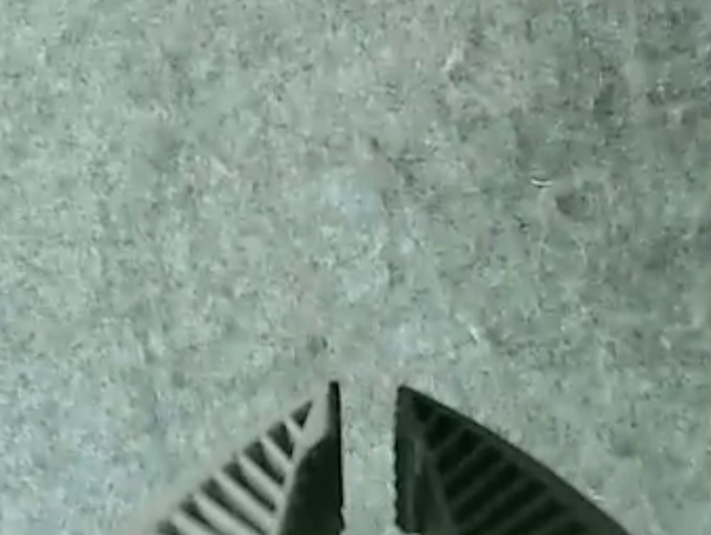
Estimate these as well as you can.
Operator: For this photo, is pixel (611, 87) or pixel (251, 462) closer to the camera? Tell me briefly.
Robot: That's pixel (251, 462).
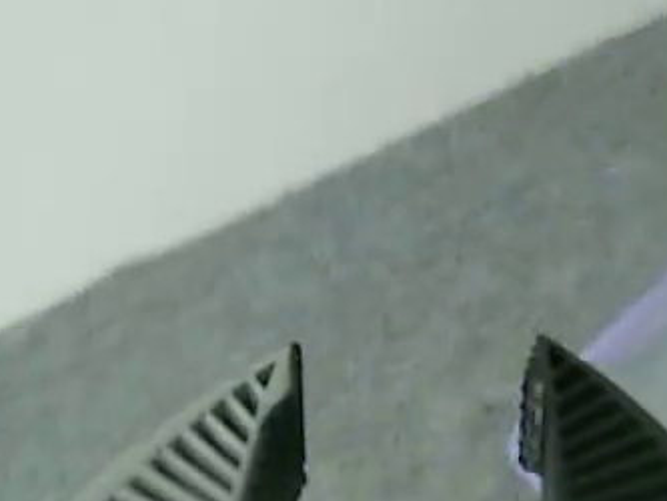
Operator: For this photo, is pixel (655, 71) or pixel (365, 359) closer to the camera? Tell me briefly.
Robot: That's pixel (365, 359).
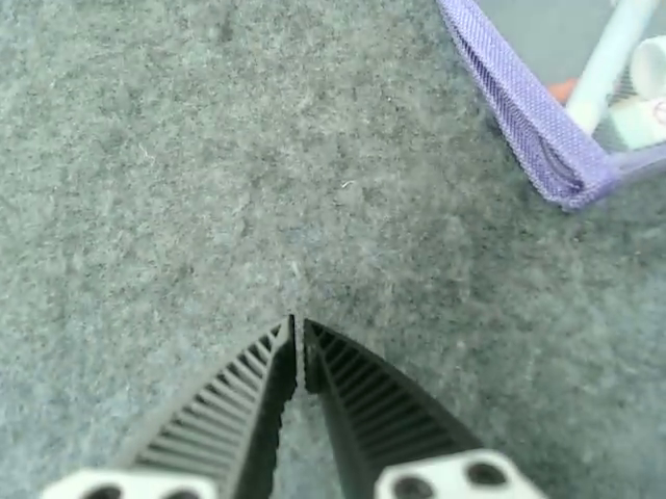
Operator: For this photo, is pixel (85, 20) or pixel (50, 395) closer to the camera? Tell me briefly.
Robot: That's pixel (50, 395).
